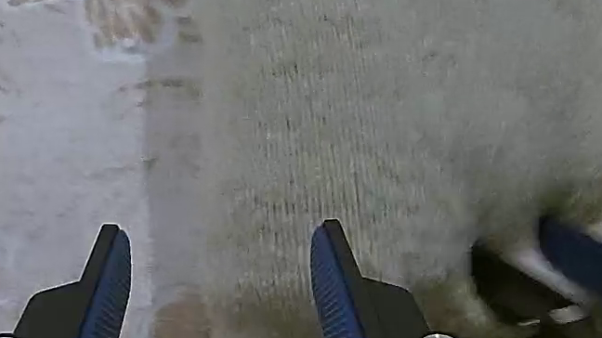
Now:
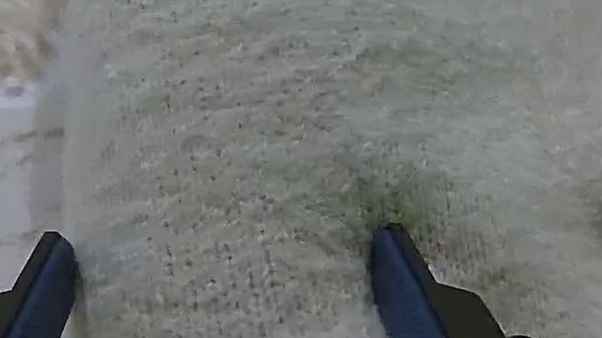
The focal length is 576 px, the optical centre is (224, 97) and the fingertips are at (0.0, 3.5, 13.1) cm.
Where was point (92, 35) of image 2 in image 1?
[237, 16]
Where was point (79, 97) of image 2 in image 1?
[227, 60]
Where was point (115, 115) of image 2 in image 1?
[256, 75]
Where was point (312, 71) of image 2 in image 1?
[400, 68]
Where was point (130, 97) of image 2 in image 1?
[268, 63]
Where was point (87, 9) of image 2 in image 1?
out of view
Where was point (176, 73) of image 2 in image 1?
[302, 50]
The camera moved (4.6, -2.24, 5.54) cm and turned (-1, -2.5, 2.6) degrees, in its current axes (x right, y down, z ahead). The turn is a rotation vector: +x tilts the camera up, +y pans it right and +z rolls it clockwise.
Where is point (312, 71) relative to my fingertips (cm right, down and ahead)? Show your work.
Same point in image 1: (400, 68)
Lens distortion: small
Corrected for the turn = (400, 68) rotated by (1, 2.5, -2.6) degrees = (426, 49)
Shift in x = 426 - 312 = 114 px
Pixels from centre = 426 - 224 = 202 px
Depth = (focal length · move right - pixels from centre · move ahead) / shift = (576 · 4.6 - 202 · 5.54) / 114 = (2649.6 - 1119.08) / 114 = 1530.52 / 114 = 13.4 cm
Right of the camera = (x - centre x) · depth / focal length = (312 - 224) · 13.4 / 576 = 2.0 cm
Down from the camera = (y - centre y) · depth / focal length = (71 - 97) · 13.4 / 576 = -0.6 cm
Offset = (right, down, depth) - fingertips = (2.0, -0.6, 13.4) - (0.0, 3.5, 13.1) = (2.0, -4.1, 0.3) cm
Between the fingers? no
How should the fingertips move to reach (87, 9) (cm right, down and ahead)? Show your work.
Same point in image 1: out of view, so can't triangulate
Estimated depth ≈ 14.0 cm
Right of the camera = (x - centre x) · depth / focal length = (87 - 224) · 14.0 / 576 = -3.3 cm
Down from the camera = (y - centre y) · depth / focal length = (9 - 97) · 14.0 / 576 = -2.1 cm
Offset = (right, down, depth) - fingertips = (-3.3, -2.1, 14.0) - (0.0, 3.5, 13.1) = (-3.3, -5.6, 0.9) cm
Between the fingers? no
